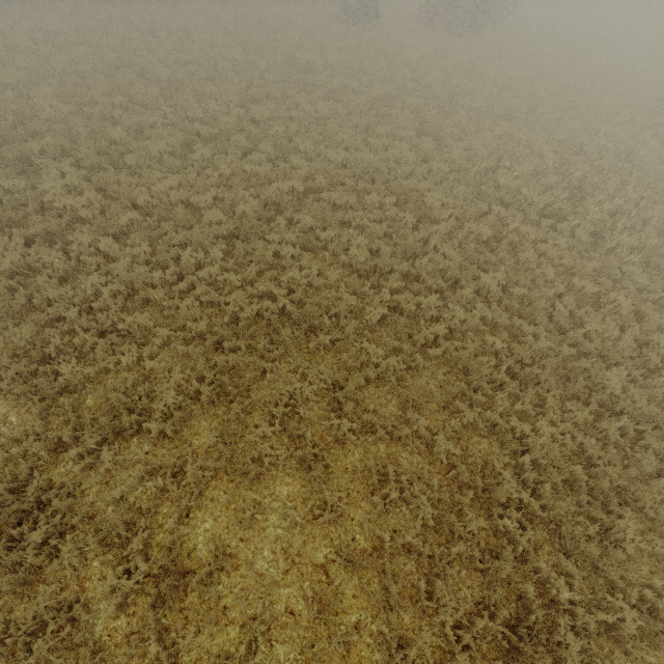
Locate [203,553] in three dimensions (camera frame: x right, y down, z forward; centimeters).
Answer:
(-199, 343, 514)

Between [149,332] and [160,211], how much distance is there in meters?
4.06

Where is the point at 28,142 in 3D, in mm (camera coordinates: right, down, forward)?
(-10405, -6492, 11383)

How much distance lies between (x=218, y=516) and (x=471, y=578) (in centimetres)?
414

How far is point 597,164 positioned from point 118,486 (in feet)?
63.0

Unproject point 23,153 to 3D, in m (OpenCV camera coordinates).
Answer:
(-9.73, -5.64, 10.47)

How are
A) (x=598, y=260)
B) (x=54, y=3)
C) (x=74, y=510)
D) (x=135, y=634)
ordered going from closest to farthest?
(x=135, y=634) < (x=74, y=510) < (x=598, y=260) < (x=54, y=3)

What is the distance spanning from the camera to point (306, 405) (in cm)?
653

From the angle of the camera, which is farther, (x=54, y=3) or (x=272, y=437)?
(x=54, y=3)

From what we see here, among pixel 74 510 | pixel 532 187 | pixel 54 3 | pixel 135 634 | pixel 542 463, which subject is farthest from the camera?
pixel 54 3

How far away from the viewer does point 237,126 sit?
13.2m

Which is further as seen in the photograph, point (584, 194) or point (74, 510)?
point (584, 194)

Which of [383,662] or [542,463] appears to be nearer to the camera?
[383,662]

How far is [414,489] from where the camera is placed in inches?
235

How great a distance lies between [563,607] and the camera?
4.89 m

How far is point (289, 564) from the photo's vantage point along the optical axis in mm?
5152

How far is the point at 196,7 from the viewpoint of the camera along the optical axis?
22.7m

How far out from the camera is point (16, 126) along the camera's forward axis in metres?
12.0

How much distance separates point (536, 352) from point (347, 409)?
15.9ft

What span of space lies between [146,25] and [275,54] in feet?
26.2

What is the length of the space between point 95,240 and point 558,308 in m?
12.2

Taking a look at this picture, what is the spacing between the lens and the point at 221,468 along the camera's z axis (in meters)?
5.90

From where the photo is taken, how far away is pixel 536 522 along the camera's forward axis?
5699 mm
